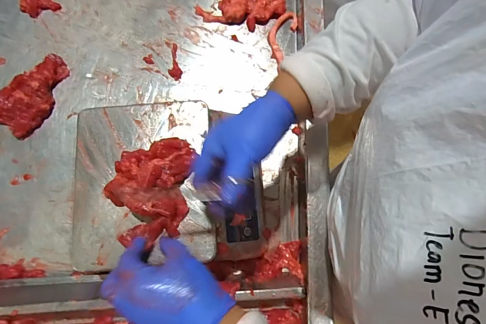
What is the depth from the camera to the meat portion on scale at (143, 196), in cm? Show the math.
Edge pixels: (147, 149), (147, 256)
Physical size parallel to the image plane ≈ 13.7 cm
Size in pixels = 256 − 149 = 107 px
Focal length ≈ 300 px
Depth = focal length × physical size ÷ size in pixels = 300 × 13.7 ÷ 107 = 38.4 cm
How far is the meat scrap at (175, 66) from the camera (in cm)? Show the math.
Edge pixels: (172, 43), (179, 80)
Physical size parallel to the image plane ≈ 7.1 cm
Size in pixels = √((179 − 172)² + (80 − 43)²) = 38 px
Depth = focal length × physical size ÷ size in pixels = 300 × 7.1 ÷ 38 = 56.1 cm
